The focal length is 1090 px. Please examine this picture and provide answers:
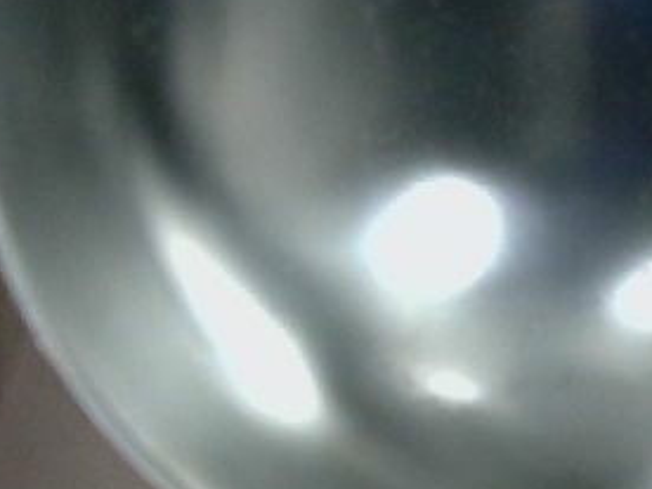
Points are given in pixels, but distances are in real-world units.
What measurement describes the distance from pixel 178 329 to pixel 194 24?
31 millimetres

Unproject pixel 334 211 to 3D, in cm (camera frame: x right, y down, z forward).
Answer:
(0.1, -0.3, 11.2)

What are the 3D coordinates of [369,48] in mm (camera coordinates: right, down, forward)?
(5, -19, 112)

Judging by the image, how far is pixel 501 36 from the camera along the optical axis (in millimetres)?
109

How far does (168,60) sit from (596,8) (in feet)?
0.142

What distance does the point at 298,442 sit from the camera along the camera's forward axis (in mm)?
109

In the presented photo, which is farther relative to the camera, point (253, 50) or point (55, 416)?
point (55, 416)

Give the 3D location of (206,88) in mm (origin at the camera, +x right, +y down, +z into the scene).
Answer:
(-12, -16, 115)

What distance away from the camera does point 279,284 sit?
11.2cm

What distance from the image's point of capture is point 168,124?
0.380ft

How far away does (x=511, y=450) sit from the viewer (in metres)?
0.105

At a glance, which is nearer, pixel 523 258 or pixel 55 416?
pixel 523 258

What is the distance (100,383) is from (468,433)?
37 millimetres

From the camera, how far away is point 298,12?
113mm

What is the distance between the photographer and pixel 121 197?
11.5cm

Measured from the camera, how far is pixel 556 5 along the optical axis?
10.8cm

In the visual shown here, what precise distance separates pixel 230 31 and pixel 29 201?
0.087 feet

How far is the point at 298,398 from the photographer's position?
0.361 ft

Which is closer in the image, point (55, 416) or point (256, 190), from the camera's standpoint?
point (256, 190)

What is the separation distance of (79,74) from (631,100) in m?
0.056
